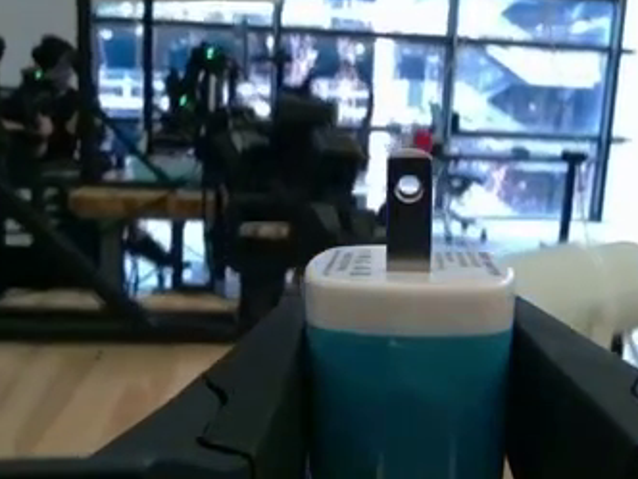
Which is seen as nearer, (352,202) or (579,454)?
(579,454)

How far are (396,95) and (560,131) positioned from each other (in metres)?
1.206

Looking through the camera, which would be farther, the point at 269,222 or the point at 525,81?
the point at 525,81

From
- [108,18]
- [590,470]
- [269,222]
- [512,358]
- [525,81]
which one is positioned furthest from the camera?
[525,81]

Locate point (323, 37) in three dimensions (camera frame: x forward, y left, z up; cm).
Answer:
(426.1, -3.6, 138.0)

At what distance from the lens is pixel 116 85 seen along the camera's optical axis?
3827 mm

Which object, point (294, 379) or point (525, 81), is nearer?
point (294, 379)

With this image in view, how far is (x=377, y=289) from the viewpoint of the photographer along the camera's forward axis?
85 millimetres

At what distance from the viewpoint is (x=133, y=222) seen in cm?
172.0

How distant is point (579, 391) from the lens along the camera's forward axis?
0.071 metres

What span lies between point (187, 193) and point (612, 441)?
1.711 meters

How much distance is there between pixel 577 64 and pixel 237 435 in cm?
478.0

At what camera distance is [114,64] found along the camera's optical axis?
3813mm

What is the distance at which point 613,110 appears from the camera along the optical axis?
170.80 inches

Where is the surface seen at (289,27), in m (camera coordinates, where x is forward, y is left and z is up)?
(4.238, 0.199, 1.435)

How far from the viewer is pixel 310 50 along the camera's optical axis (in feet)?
14.031

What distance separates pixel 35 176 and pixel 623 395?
2.063 m

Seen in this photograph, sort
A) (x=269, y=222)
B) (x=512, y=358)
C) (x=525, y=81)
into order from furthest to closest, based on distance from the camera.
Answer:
(x=525, y=81) > (x=269, y=222) > (x=512, y=358)

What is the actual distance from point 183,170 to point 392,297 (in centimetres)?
192.2

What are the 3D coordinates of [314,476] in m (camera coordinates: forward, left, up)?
(0.090, 0.001, -0.034)

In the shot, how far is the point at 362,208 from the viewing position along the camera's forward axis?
0.554m

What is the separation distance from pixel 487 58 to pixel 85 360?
4.126m

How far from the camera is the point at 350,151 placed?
1.813 ft
